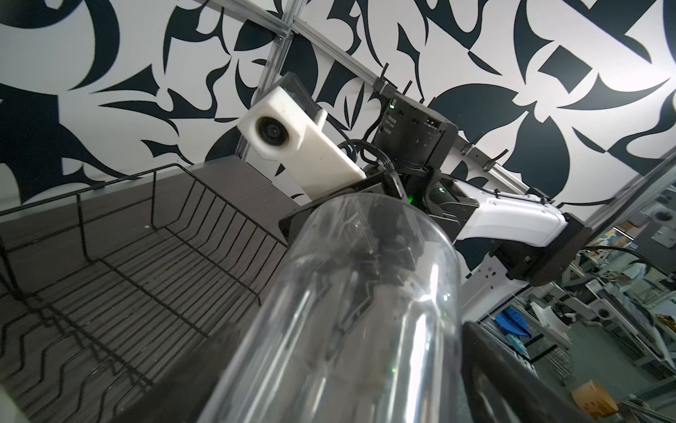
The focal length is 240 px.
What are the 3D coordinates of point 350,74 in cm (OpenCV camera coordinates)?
(1.8, -36.6, 71.2)

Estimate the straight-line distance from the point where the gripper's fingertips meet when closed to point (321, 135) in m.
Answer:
0.116

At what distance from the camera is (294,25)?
0.689m

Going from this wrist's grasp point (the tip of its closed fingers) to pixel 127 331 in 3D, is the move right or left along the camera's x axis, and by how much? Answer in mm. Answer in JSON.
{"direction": "left", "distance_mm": 318}

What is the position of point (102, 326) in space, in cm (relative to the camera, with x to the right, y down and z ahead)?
(-34.3, 16.3, 33.3)

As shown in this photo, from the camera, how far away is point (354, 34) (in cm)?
66.7

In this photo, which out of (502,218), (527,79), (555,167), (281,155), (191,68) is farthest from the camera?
(555,167)

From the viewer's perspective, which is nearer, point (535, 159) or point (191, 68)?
point (191, 68)

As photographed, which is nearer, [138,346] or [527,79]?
[138,346]

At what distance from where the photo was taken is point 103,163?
49.2cm

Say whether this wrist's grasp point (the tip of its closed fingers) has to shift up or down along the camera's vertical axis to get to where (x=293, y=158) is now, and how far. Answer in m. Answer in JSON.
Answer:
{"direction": "up", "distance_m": 0.081}

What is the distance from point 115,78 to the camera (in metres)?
0.428

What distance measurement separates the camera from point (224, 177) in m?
0.739

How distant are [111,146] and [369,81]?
2.060 ft

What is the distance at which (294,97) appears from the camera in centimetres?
15.0

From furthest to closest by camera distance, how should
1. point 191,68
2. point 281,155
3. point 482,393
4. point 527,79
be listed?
point 527,79 → point 191,68 → point 281,155 → point 482,393

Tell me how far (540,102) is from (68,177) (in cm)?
104.8

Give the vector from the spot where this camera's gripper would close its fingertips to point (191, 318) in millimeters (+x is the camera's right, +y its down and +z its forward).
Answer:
(-263, 134, 309)

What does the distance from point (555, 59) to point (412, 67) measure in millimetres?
328

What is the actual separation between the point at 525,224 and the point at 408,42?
0.533 m

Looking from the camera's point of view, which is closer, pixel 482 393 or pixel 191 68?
pixel 482 393

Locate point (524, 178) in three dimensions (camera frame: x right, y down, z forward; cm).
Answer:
(49.8, -6.6, 65.4)

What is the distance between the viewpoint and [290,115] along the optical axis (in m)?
0.146

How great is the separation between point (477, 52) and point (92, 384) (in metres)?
0.914

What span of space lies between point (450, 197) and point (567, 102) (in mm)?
562

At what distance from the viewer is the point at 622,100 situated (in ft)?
1.794

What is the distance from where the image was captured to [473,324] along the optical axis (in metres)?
0.083
